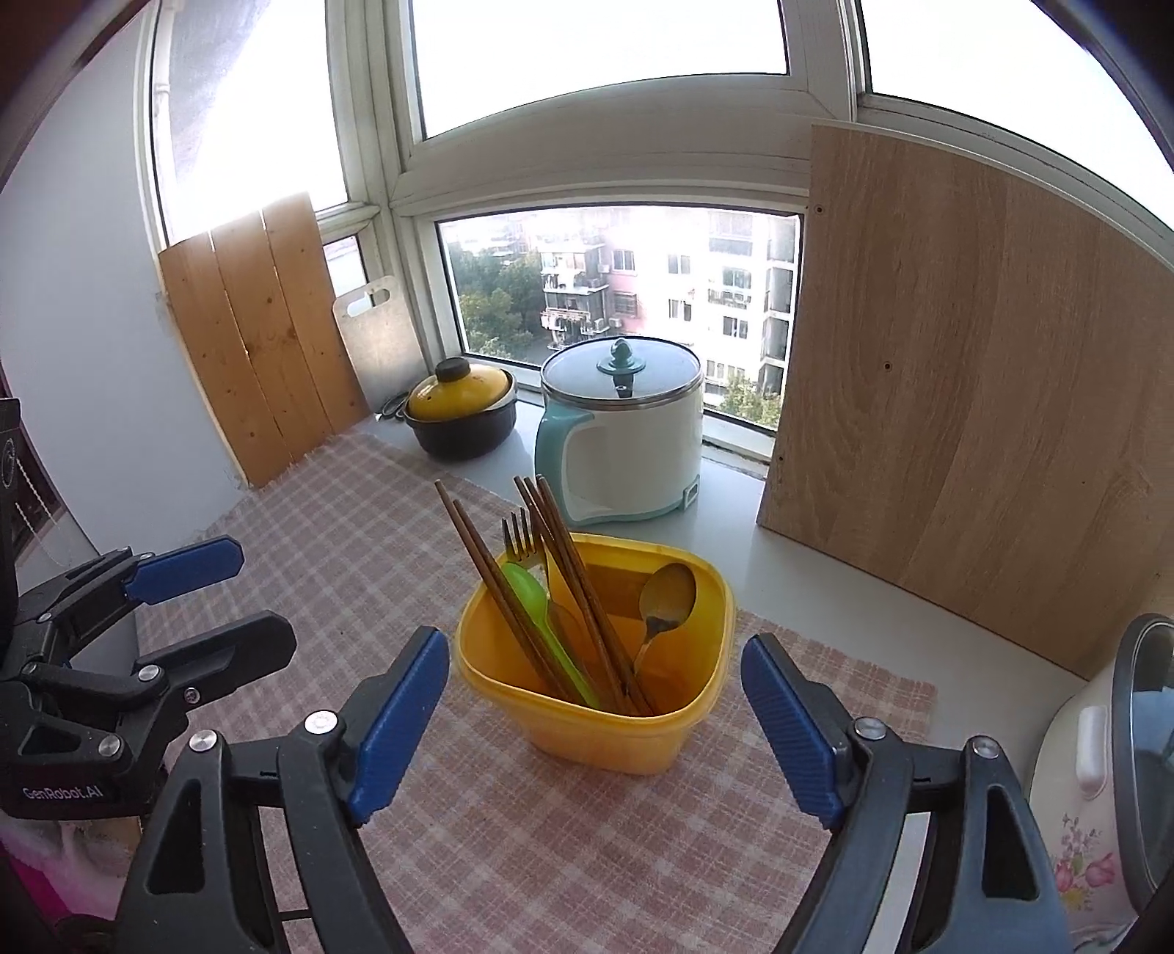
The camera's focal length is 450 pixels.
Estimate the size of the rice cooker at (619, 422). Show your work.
True size ≈ 18.8 cm
Edges: (619, 337), (619, 519)
Apparent size = 519 - 337 = 182 px
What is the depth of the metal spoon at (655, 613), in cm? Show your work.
True size ≈ 2.9 cm
Edges: (639, 598), (671, 629)
Apparent size = sqrt((671 - 639)^2 + (629 - 598)^2) = 45 px
Distance from the camera = focal length * true size / apparent size = 450 * 2.9 / 45 = 29.0 cm
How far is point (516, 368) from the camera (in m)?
0.78
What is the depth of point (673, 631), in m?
0.28
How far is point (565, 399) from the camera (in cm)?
41.1
